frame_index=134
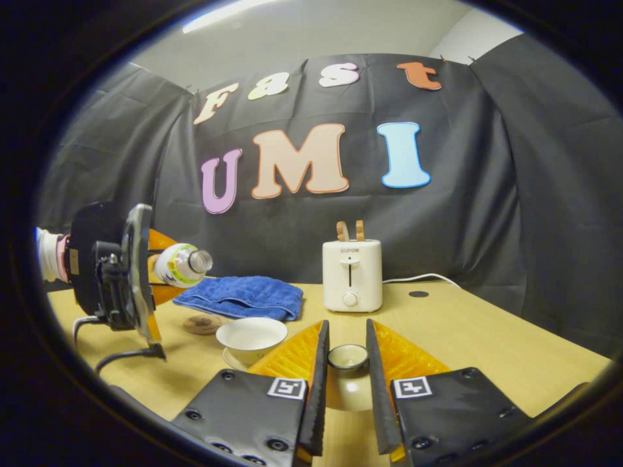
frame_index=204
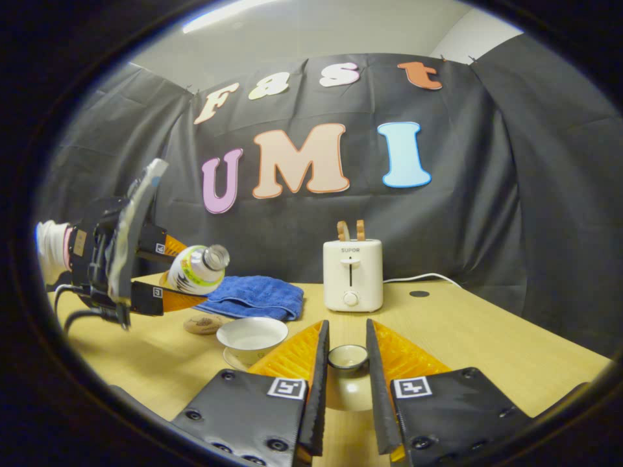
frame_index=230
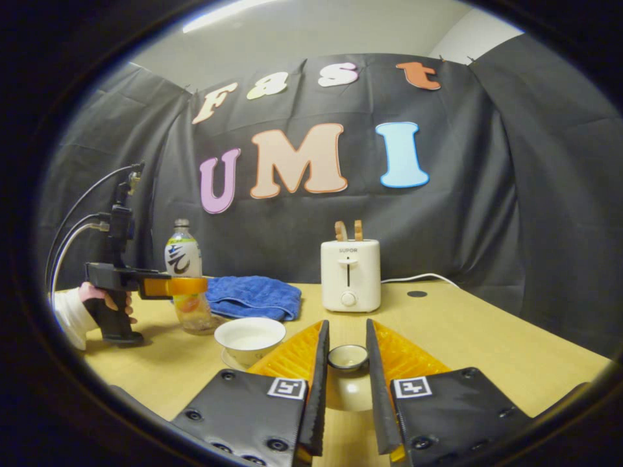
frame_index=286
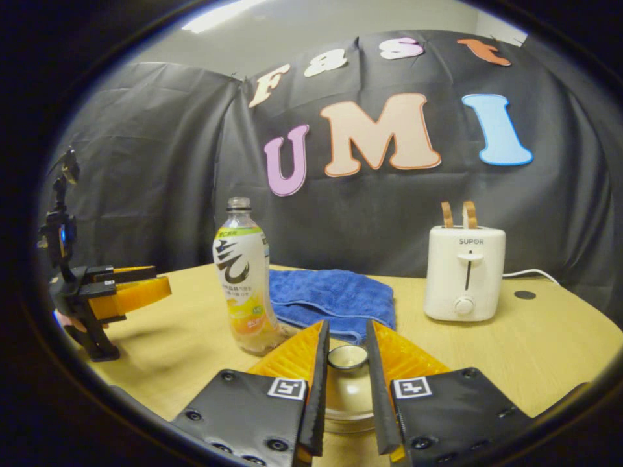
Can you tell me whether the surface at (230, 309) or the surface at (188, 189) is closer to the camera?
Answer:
The surface at (230, 309)
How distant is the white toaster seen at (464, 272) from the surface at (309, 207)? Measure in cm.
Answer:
Approx. 63.4 cm
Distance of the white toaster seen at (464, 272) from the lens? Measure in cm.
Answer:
Approx. 26.0 cm
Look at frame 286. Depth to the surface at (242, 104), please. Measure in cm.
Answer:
Approx. 103.4 cm
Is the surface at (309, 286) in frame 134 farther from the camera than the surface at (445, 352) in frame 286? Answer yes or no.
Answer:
Yes
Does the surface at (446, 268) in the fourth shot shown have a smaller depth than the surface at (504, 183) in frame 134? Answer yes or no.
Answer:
Yes
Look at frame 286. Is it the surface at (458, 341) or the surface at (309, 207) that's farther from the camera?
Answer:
The surface at (309, 207)
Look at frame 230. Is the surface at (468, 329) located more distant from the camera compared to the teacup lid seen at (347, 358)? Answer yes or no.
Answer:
Yes
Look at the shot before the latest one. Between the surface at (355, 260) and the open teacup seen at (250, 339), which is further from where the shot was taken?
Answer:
The surface at (355, 260)
